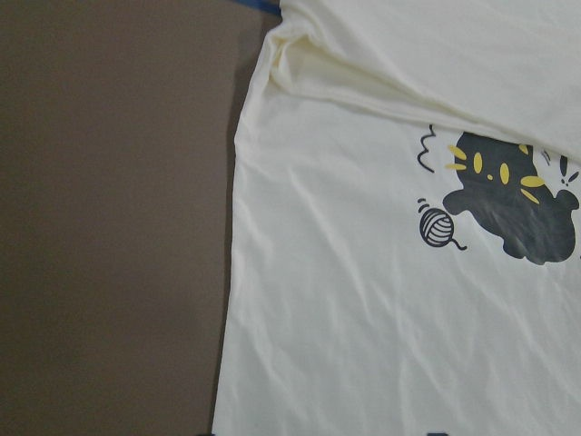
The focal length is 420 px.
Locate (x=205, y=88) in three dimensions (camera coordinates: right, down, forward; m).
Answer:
(-0.056, -0.087, 0.278)

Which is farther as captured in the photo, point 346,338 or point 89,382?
point 346,338

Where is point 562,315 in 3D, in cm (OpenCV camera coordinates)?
(22.9, 8.0, 35.6)

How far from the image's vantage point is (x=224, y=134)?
276mm

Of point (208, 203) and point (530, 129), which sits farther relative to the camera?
point (530, 129)

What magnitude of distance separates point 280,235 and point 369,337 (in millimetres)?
91

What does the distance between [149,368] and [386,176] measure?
20.6 centimetres

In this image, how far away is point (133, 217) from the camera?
0.796 ft

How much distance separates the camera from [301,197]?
287 mm

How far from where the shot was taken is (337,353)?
10.68 inches

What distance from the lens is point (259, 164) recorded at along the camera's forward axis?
28.0 centimetres

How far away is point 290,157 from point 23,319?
0.181m

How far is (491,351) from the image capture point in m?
0.318

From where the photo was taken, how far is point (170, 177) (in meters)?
0.256

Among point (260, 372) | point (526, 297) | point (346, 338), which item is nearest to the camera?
point (260, 372)

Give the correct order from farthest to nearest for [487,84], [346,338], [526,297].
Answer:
1. [487,84]
2. [526,297]
3. [346,338]

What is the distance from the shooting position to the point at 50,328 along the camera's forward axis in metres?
0.215

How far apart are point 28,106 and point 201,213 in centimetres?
11.1

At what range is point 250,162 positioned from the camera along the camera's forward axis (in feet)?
0.912

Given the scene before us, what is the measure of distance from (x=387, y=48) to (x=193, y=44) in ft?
0.514

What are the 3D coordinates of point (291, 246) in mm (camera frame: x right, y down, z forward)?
(1, 17, 276)

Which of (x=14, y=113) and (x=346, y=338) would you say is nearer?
(x=14, y=113)

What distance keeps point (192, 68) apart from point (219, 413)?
0.701 feet
